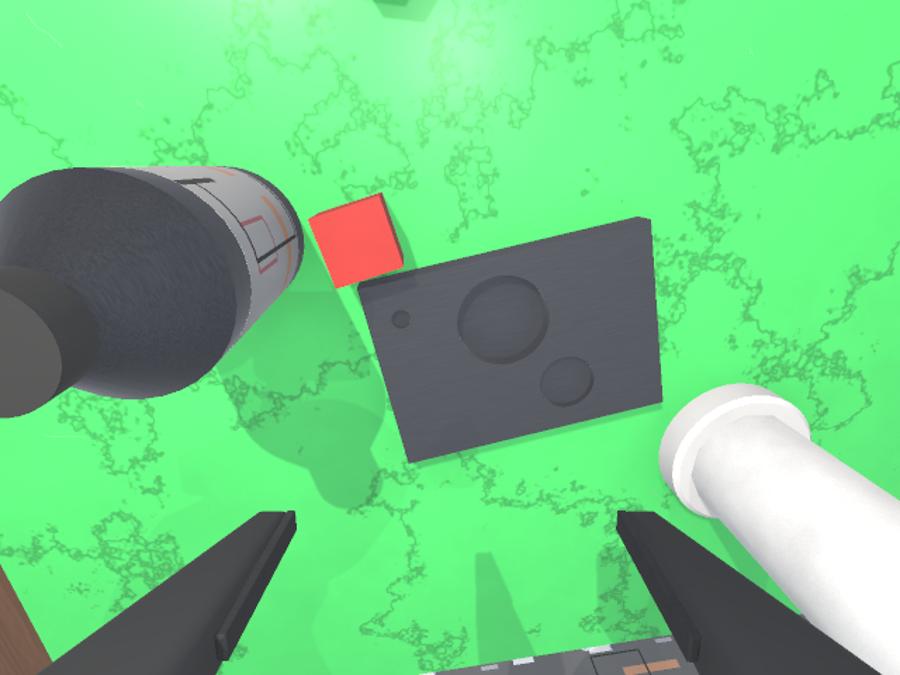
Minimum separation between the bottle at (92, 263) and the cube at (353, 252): 1.1 cm
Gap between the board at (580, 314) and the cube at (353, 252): 0.7 cm
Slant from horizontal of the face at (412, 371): 0 deg
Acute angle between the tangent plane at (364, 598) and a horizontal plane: 0 deg
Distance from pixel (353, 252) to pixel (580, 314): 12.3 cm
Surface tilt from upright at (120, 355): 35 deg
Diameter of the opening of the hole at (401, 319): 1.0 cm
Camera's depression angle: 69 deg
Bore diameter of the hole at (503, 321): 5.0 cm
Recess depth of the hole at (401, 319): 0.4 cm
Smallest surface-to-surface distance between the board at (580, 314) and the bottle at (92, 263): 3.1 cm
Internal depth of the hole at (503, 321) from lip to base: 0.9 cm
